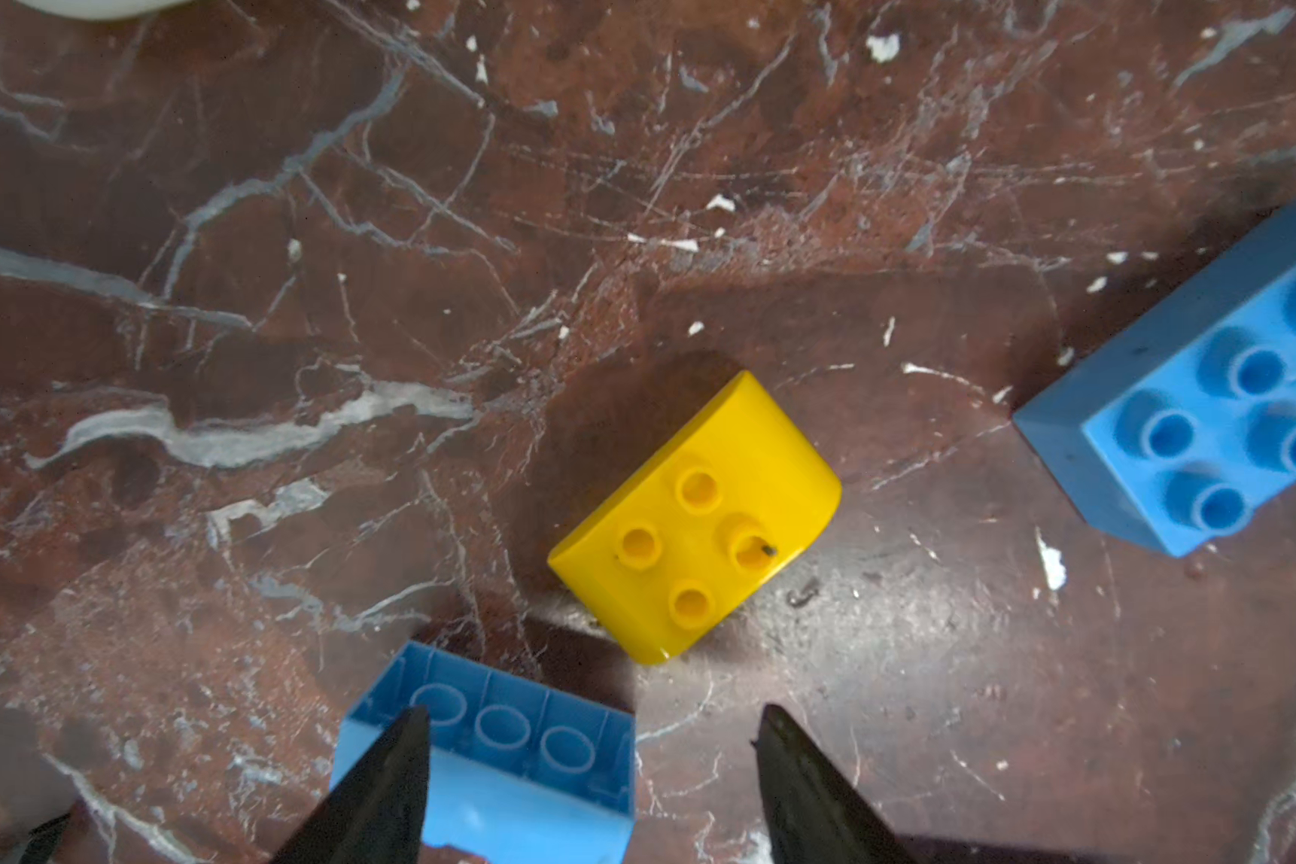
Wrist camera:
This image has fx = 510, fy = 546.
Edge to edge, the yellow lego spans 3.3 centimetres.
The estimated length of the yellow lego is 5.8 centimetres.
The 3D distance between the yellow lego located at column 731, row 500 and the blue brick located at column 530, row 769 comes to 7.1 centimetres.
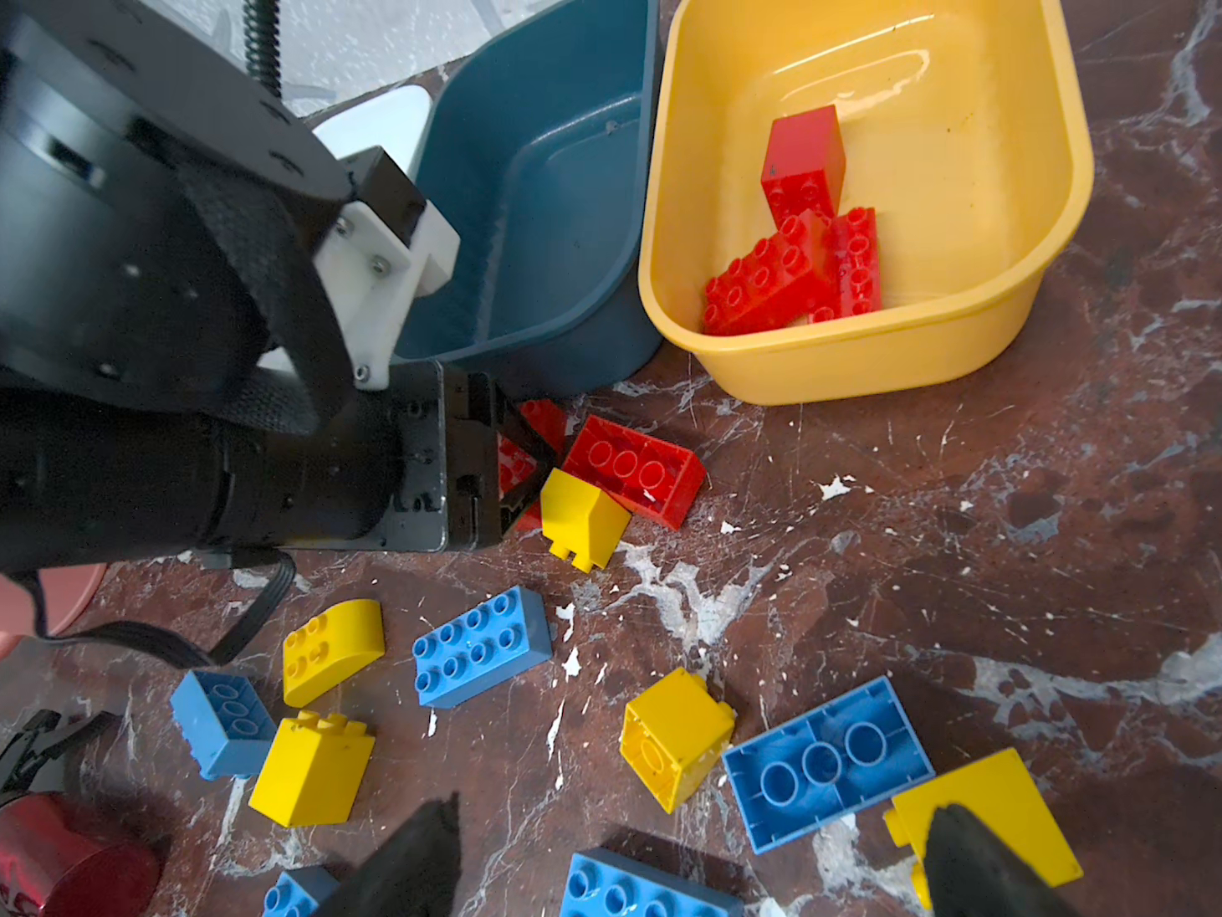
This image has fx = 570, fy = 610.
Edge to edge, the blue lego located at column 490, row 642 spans 3.4 centimetres.
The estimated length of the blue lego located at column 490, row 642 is 6.8 centimetres.
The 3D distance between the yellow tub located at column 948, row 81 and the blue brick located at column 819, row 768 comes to 32.1 centimetres.
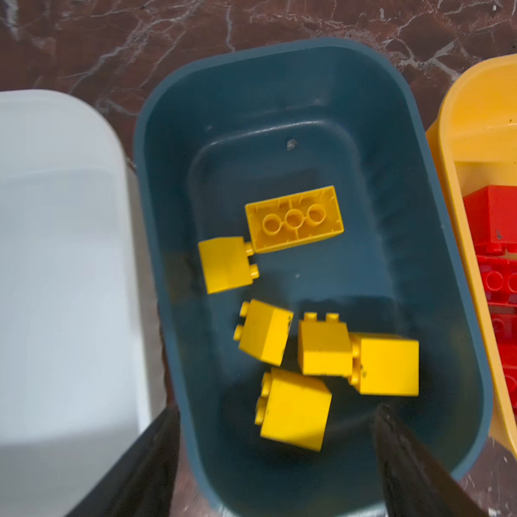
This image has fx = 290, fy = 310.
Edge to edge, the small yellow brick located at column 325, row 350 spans 3.4 centimetres.
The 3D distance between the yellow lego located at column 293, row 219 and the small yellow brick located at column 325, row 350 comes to 8.4 centimetres.
